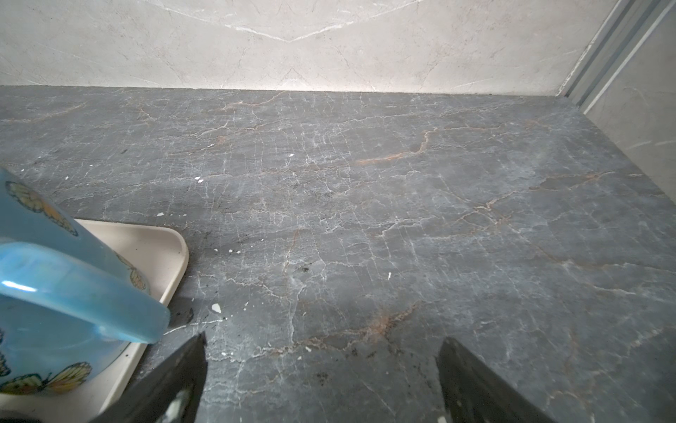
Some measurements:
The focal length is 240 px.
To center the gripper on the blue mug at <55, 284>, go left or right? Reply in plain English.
To line up with the blue mug at <55, 284>, the gripper must shift left.

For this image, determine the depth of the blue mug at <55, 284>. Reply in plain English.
Along the camera's viewing axis, the blue mug at <55, 284> is 9.3 cm out.

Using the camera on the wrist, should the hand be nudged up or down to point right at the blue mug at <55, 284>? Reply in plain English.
Going by the hand-eye camera, the hand must shift toward the blue mug at <55, 284> up.

